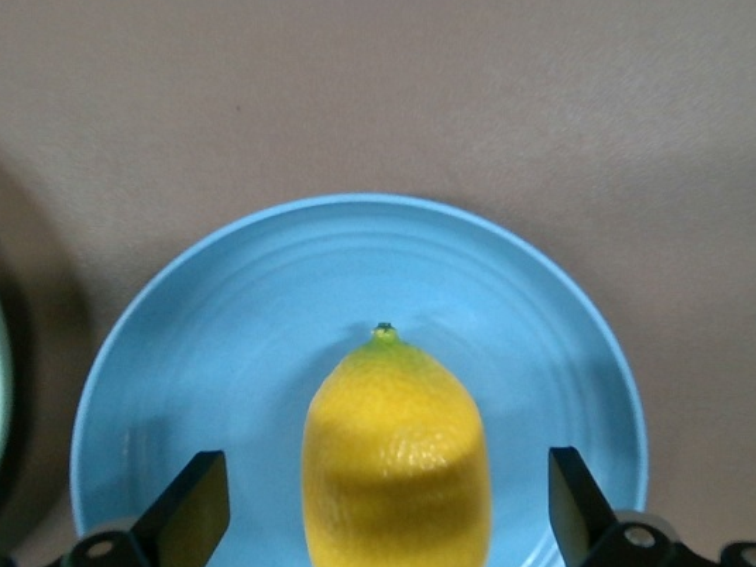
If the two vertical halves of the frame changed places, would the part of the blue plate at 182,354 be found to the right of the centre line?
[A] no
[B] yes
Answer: B
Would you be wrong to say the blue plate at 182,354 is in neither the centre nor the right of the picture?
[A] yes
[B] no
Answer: B
